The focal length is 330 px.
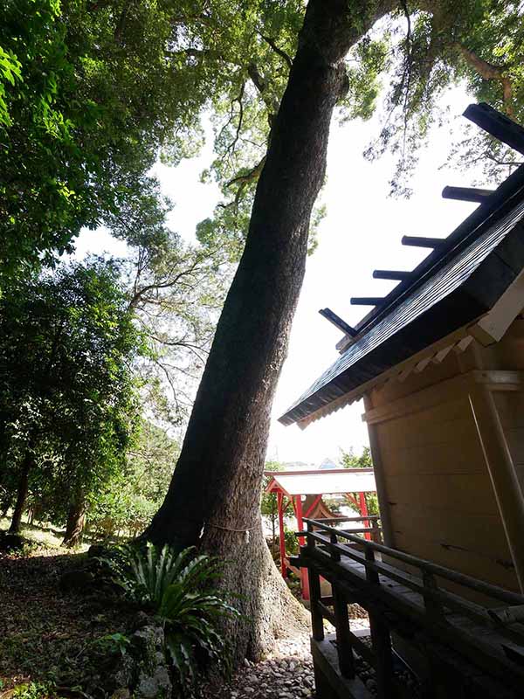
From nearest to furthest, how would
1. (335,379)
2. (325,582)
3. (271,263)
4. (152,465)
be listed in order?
(335,379), (271,263), (325,582), (152,465)

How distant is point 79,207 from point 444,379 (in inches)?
184

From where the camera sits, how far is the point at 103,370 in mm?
6055

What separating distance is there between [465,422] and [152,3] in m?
10.5

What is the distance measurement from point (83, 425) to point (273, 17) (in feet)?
31.8

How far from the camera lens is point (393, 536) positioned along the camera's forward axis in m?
3.46

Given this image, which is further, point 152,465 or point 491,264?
point 152,465

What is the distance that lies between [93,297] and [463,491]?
6.48 metres

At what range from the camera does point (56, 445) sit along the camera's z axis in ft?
18.8

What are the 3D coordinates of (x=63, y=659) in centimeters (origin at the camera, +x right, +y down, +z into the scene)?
(-140, 218, 230)

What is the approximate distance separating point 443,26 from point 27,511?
52.8ft

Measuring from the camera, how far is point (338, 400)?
3.28m

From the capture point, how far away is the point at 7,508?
6.81 metres

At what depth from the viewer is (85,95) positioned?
572 cm

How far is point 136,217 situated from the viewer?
31.0 ft

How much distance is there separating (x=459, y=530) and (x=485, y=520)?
301 mm

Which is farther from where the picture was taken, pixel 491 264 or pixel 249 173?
pixel 249 173

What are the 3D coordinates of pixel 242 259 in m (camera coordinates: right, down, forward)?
(-0.29, -1.33, 4.83)

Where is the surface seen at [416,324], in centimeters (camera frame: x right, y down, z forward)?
(81, -13, 171)

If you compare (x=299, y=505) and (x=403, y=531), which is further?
(x=299, y=505)

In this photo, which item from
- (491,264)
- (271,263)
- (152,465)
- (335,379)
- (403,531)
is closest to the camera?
(491,264)

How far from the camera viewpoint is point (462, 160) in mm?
7680

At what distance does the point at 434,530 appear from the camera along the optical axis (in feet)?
9.41
